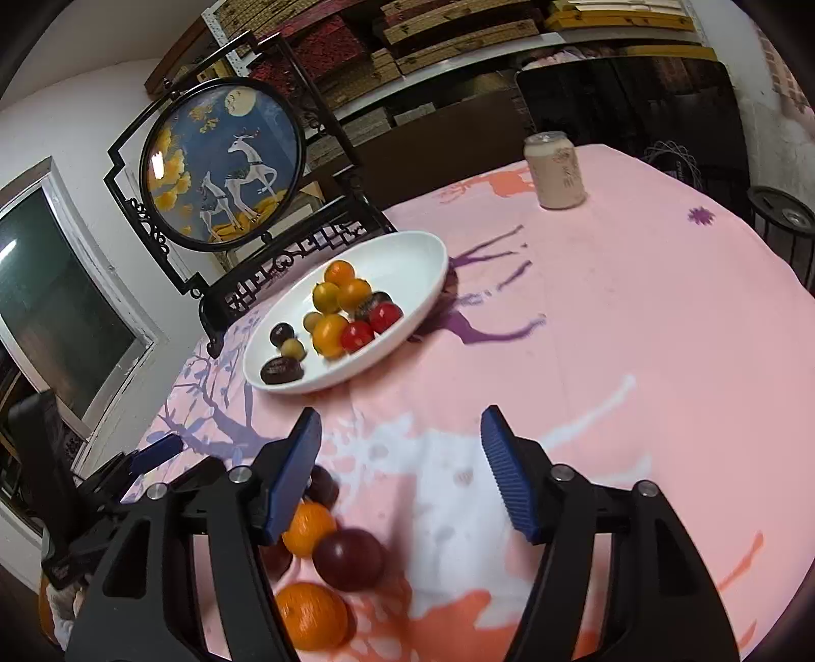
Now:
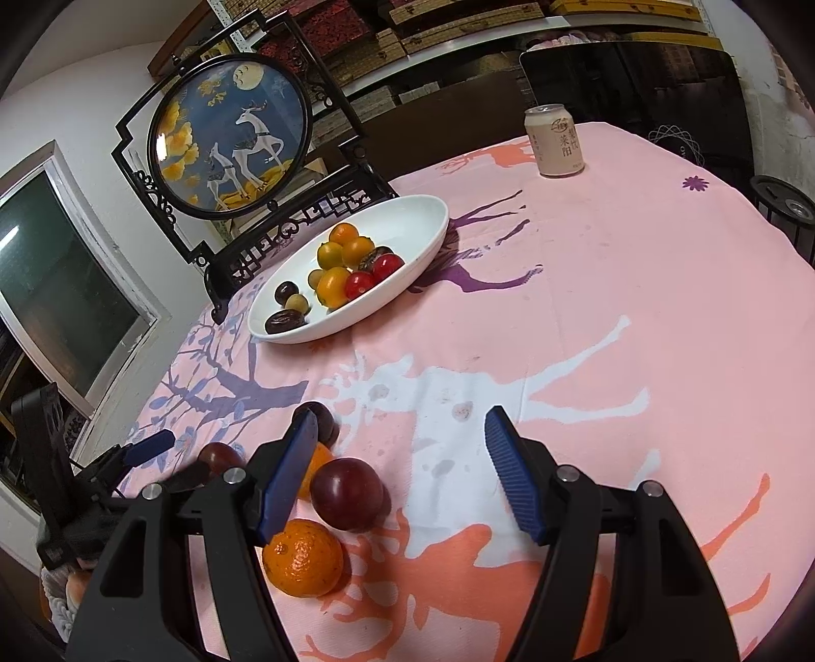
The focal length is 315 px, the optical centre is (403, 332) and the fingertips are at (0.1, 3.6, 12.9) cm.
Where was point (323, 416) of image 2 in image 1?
[322, 477]
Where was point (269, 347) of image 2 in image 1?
[265, 393]
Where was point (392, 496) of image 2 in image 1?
[394, 561]
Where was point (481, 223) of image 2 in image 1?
[481, 264]
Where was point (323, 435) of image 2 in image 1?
[323, 496]
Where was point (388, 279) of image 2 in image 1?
[386, 333]
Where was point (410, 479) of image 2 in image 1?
[412, 544]
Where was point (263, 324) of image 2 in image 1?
[259, 372]
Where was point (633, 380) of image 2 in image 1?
[636, 444]
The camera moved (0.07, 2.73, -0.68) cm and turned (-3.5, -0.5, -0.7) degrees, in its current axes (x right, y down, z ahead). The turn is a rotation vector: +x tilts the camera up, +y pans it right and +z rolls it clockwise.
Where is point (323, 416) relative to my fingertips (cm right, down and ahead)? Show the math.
Same point in image 1: (322, 477)
Lens distortion: too large to triangulate
Estimated depth ≈ 19.6 cm
Right of the camera ≈ -5.2 cm
Down from the camera ≈ 5.5 cm
Offset = (right, down, depth) − fingertips = (-5.2, 5.5, 19.6) − (0.1, 3.6, 12.9) = (-5.3, 1.9, 6.7) cm
Between the fingers? no
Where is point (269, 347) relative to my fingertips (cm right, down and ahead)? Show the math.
Same point in image 1: (265, 393)
Lens distortion: too large to triangulate
Estimated depth ≈ 33.3 cm
Right of the camera ≈ -15.2 cm
Down from the camera ≈ 1.7 cm
Offset = (right, down, depth) − fingertips = (-15.2, 1.7, 33.3) − (0.1, 3.6, 12.9) = (-15.3, -1.9, 20.4) cm
Between the fingers? no
